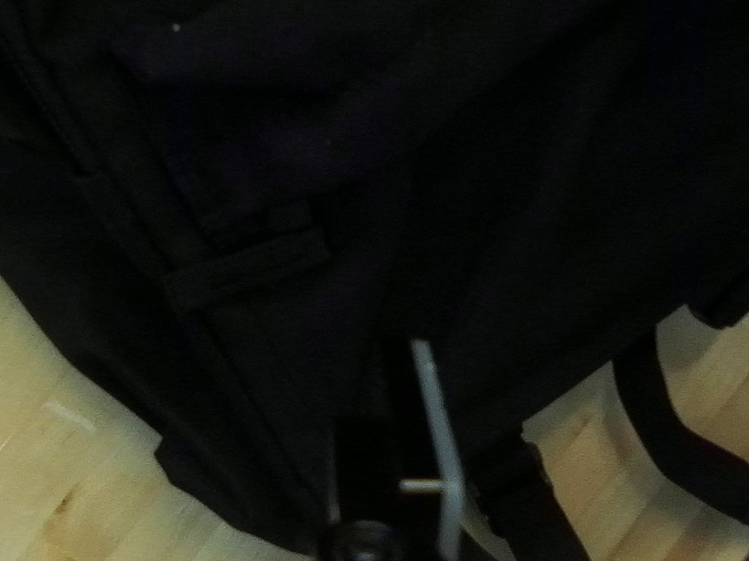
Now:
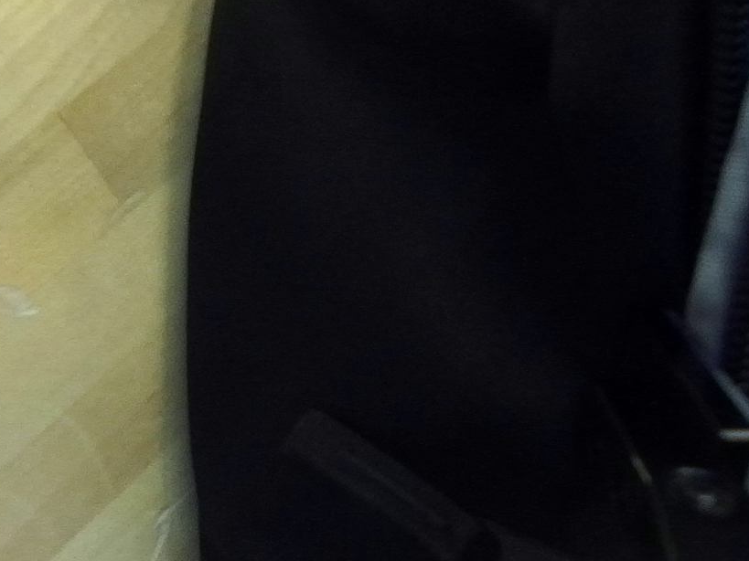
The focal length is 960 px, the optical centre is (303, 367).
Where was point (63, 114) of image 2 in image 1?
out of view
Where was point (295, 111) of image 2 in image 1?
out of view
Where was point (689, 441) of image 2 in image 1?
on the gripper
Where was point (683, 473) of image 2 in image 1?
on the gripper
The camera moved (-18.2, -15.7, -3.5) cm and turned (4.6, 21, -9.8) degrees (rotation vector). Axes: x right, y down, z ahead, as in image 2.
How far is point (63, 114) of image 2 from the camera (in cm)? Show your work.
Same point in image 1: out of view, so can't triangulate
Depth by eye ~ 21.2 cm
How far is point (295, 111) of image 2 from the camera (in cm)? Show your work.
Same point in image 1: out of view, so can't triangulate
Depth by eye ~ 20.7 cm
